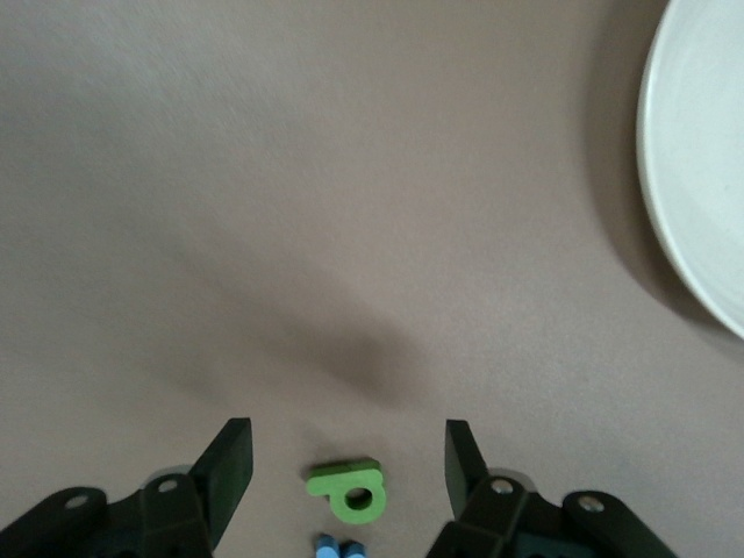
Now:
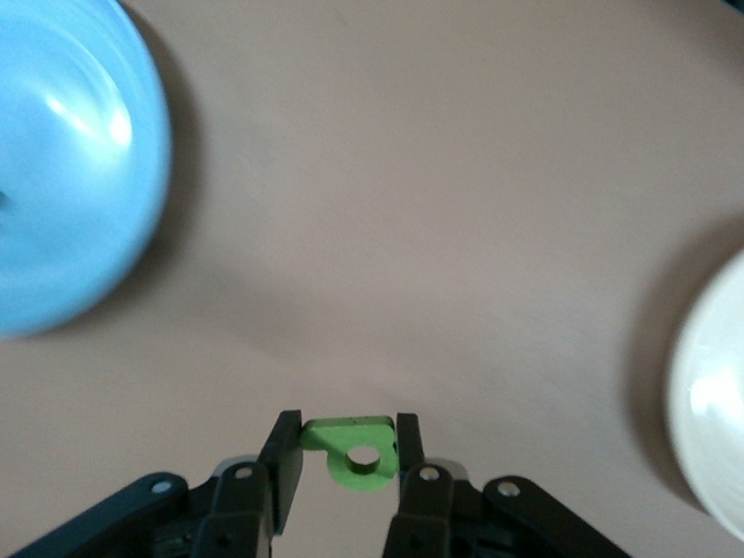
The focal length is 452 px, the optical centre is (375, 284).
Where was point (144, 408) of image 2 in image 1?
out of view
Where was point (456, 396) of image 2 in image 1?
[345, 65]
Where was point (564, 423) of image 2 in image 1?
[497, 138]
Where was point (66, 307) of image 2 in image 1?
out of view
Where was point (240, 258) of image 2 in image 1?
out of view
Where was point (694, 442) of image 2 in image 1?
[677, 181]
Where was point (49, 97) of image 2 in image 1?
out of view
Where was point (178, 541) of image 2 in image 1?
on the gripper
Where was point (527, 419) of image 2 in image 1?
[444, 120]
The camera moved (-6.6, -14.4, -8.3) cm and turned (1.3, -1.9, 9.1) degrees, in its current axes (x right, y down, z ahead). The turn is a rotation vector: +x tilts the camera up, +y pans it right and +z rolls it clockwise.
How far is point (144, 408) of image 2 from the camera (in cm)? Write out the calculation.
Same point in image 1: out of view, so can't triangulate
Estimated depth ≈ 25.4 cm
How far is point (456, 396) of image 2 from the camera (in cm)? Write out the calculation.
Same point in image 1: (345, 65)
Lens distortion: small
Without the rotation = (345, 65) rotated by (-1.3, 1.9, -9.1) degrees = (327, 84)
Shift in y = 84 − 396 = -312 px
Pixels from centre = 84 − 284 = -200 px
Depth = (focal length × move down − pixels from centre × move ahead) ÷ shift = (452 × (-14.4) − (-200) × (-8.3)) ÷ (-312) = (-6508.8 − 1660) ÷ (-312) = -8168.8 ÷ (-312) = 26.2 cm
